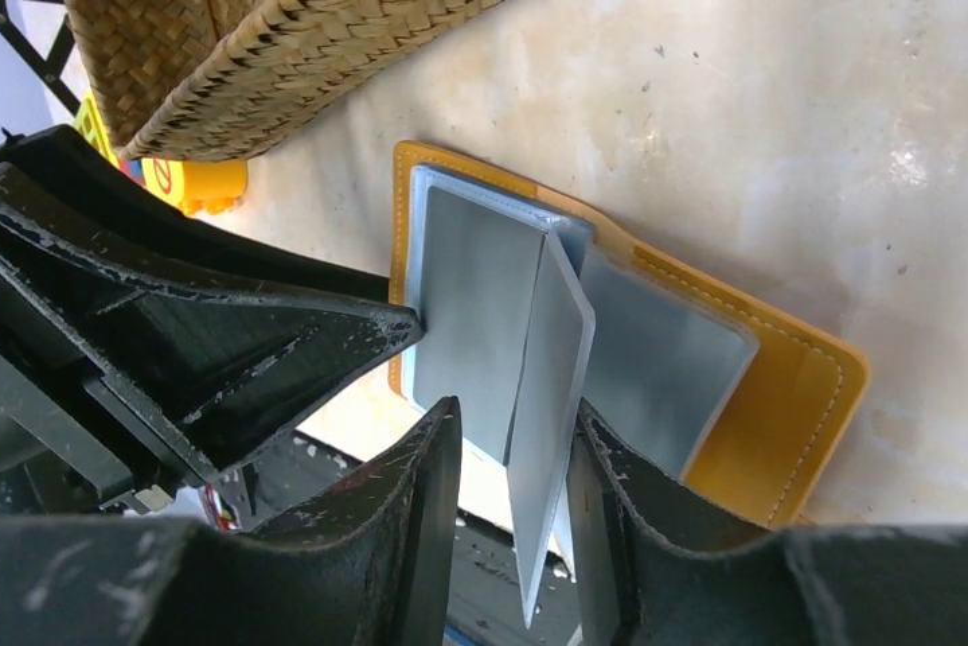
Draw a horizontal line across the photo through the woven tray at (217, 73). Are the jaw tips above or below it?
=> below
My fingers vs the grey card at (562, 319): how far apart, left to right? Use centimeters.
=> 1.2 right
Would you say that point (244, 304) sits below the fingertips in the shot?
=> no
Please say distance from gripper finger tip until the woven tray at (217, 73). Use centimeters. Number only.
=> 12.3
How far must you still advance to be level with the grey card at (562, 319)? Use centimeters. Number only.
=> 0.9
